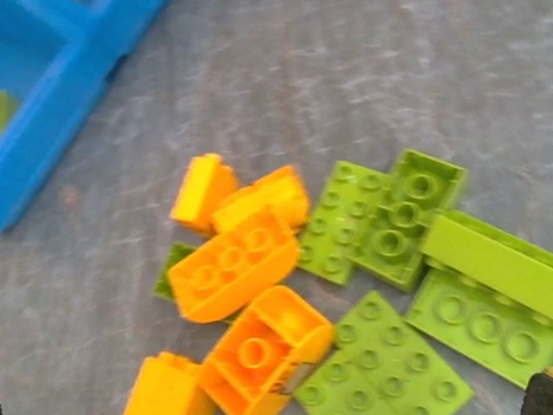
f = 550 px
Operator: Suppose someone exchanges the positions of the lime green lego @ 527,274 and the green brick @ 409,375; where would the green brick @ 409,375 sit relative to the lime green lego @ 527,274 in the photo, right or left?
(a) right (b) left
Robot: (a)
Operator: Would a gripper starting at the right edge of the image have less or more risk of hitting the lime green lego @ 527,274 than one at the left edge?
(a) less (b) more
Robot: (b)
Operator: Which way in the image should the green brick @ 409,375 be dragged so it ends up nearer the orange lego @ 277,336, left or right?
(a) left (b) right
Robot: (a)
